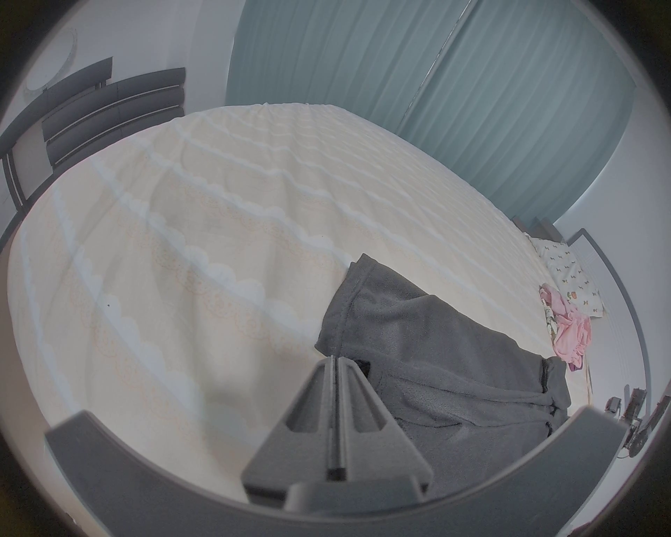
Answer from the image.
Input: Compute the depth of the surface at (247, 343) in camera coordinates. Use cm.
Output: 10.3 cm
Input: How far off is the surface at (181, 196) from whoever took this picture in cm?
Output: 14.9 cm
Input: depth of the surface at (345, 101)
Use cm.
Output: 104.3 cm
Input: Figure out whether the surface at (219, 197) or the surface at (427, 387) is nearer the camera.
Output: The surface at (427, 387)
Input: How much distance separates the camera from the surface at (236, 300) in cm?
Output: 11.6 cm
